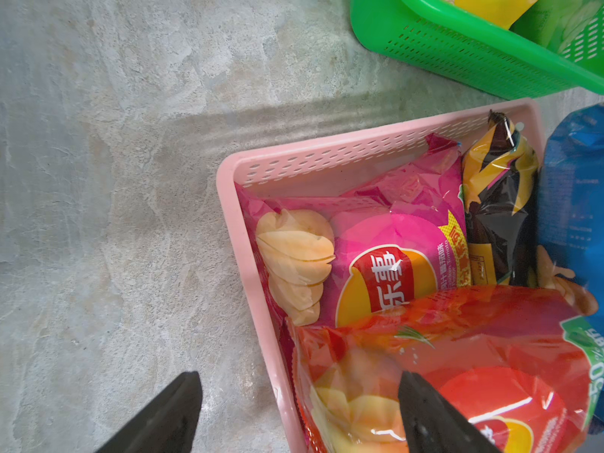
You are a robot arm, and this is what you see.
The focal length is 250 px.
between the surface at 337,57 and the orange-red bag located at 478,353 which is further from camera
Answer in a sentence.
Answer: Given the surface at 337,57 and the orange-red bag located at 478,353, the farther one from the lens is the surface at 337,57.
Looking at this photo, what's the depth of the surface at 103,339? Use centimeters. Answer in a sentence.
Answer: From the lens, the surface at 103,339 is about 19.9 cm away.
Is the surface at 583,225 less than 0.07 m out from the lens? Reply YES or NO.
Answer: NO
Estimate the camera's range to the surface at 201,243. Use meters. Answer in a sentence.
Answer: The camera is separated from the surface at 201,243 by 0.229 m.
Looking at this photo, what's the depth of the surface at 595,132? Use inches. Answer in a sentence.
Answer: The surface at 595,132 appears at a camera distance of 6.4 in.
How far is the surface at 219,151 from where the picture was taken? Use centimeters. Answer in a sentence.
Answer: The estimated depth of the surface at 219,151 from the camera is 24.0 cm.
